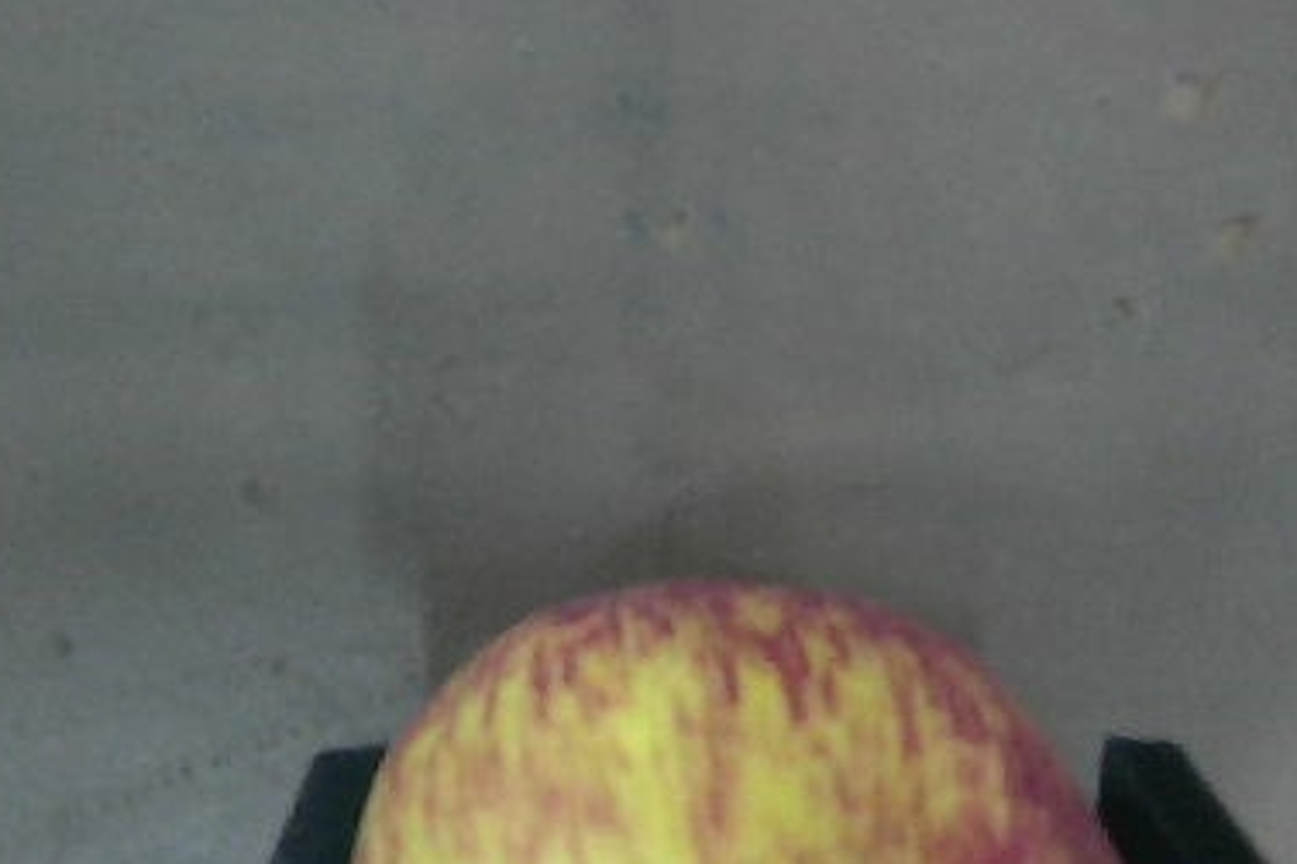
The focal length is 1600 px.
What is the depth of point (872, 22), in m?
0.152
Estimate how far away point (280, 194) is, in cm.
15.7
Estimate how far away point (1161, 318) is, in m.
0.153
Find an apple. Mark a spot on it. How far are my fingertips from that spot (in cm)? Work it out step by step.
Where the fingertips would meet: at (741, 825), depth ≈ 16.0 cm
Apple: at (703, 827), depth ≈ 10.5 cm
Forward = object depth − fingertip depth = 10.5 − 16.0 = -5.5 cm
Right of the fingertips ≈ -0.7 cm
Down from the fingertips ≈ -2.0 cm
Total distance = √(forward² + right² + down²) = √((-5.5)² + (-0.7)² + (-2.0)²) = 5.9 cm
